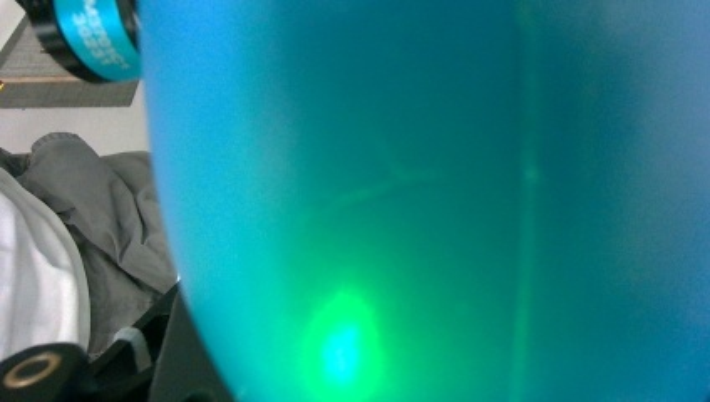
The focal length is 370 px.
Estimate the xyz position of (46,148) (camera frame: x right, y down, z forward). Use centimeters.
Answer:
(-27.6, -4.7, 32.4)

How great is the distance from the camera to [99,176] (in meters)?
0.331

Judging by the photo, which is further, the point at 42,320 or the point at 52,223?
the point at 52,223

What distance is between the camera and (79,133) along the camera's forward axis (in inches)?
48.15

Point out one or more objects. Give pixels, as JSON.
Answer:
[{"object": "blue bottle wall", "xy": [419, 168]}]

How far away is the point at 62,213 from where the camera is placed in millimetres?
332

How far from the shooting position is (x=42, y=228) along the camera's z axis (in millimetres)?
311

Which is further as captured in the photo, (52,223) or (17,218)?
(52,223)

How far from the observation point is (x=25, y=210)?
309mm

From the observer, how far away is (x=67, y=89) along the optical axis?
131.6 centimetres

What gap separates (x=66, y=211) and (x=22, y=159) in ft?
0.218

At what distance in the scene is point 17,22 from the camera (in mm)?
1510

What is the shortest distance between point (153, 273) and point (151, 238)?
32 mm

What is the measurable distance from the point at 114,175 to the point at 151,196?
39 mm

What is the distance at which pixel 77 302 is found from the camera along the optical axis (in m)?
0.306

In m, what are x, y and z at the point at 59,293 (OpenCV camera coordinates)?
(-0.244, 0.077, 0.298)

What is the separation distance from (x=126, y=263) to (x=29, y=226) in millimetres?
79

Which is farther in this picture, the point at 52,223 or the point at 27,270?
the point at 52,223
